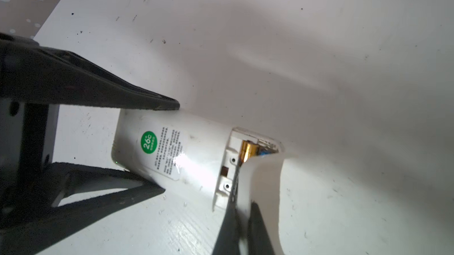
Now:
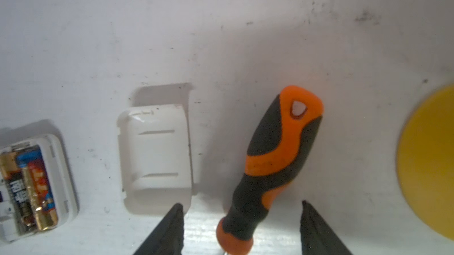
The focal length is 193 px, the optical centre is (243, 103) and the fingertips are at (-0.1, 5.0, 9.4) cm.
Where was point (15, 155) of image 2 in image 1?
[256, 149]
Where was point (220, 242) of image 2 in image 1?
out of view
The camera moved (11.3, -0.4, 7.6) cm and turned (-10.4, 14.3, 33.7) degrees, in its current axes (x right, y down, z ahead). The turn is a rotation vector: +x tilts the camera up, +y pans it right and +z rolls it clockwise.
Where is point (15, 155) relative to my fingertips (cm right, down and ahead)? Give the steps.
Match in image 1: (256, 149)
Lens distortion: small
With the camera's turn undone = (256, 149) rotated by (10.4, -14.3, -33.7) degrees = (223, 114)
Shift in x = 223 − 15 = 208 px
Pixels from centre = 223 − 243 = -20 px
Depth = (focal length × move right − pixels from centre × move ahead) / shift = (193 × 11.3 − (-20) × 7.6) / 208 = (2180.9 − (-152)) / 208 = 2332.9 / 208 = 11.2 cm
Right of the camera = (x − centre x) × depth / focal length = (15 − 243) × 11.2 / 193 = -13.2 cm
Down from the camera = (y − centre y) × depth / focal length = (155 − 103) × 11.2 / 193 = 3.0 cm
Offset = (right, down, depth) − fingertips = (-13.2, 3.0, 11.2) − (-0.1, 5.0, 9.4) = (-13.1, -2.0, 1.8) cm
Would the fingertips close on that exact spot? no
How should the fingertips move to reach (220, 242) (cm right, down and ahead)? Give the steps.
Match in image 1: out of view, so can't triangulate
Depth by eye ≈ 8.9 cm
Right of the camera ≈ -1.0 cm
Down from the camera ≈ 6.1 cm
Offset = (right, down, depth) − fingertips = (-1.0, 6.1, 8.9) − (-0.1, 5.0, 9.4) = (-0.9, 1.1, -0.5) cm
Would the fingertips close on that exact spot? yes
